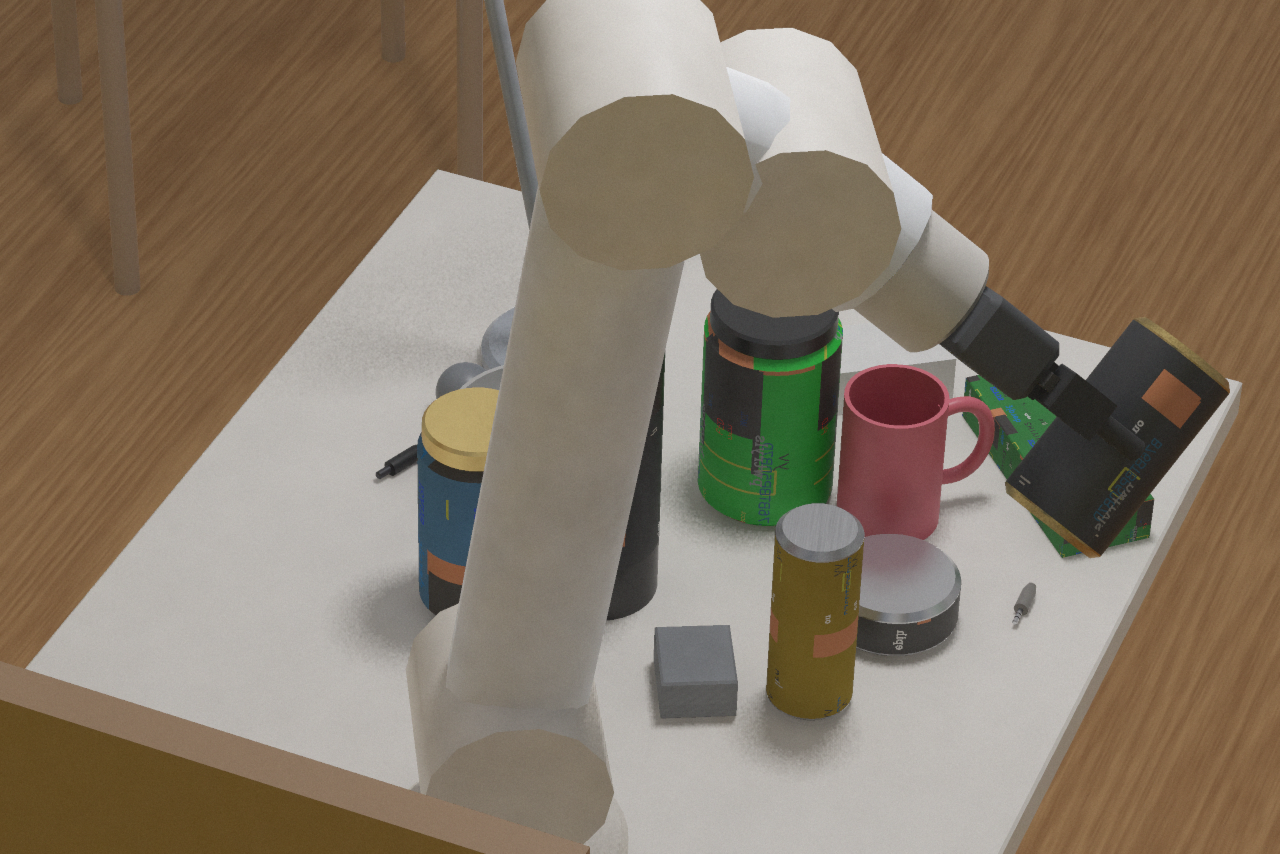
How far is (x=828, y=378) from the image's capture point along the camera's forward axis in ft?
8.442

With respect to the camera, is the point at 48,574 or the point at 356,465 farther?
the point at 48,574

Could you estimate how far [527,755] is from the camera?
7.361ft

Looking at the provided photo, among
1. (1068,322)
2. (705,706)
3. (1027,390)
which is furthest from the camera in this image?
(1068,322)

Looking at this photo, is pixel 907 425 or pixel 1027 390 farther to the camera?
pixel 907 425

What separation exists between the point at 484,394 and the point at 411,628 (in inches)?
6.23

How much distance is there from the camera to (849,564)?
2415 mm

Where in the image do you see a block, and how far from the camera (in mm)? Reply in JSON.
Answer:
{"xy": [695, 671], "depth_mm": 2477}

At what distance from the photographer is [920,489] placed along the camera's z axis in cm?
259.5

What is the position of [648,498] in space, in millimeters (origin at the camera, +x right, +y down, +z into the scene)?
(5, 44, 2514)

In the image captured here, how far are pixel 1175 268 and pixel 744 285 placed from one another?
2.426m

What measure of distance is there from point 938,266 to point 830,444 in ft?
1.566

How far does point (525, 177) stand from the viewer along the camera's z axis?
264.7 cm

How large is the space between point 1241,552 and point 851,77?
2024mm

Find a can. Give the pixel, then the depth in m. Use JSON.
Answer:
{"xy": [906, 596], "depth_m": 2.528}

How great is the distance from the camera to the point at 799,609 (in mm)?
2431

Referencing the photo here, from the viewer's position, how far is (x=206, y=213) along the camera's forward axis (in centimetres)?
452.3

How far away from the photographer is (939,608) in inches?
99.34

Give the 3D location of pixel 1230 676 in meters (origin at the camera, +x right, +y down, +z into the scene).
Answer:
(0.572, 0.242, 3.956)
